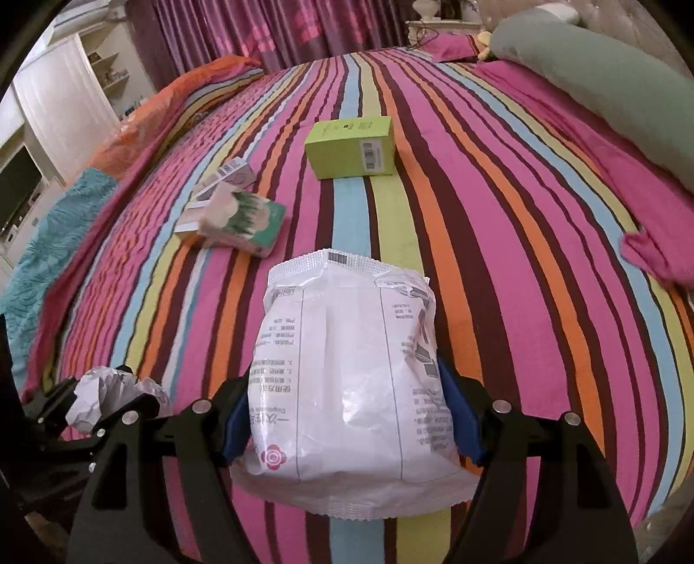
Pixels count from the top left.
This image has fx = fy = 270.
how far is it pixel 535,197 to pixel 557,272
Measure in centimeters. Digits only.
8.7
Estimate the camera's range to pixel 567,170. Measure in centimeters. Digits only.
21.4
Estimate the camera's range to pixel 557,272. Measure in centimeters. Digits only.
15.9
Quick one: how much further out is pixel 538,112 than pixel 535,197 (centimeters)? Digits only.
10.1
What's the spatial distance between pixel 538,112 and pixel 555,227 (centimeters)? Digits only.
31.5
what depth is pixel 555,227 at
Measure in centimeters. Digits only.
17.8
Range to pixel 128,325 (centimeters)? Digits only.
22.9
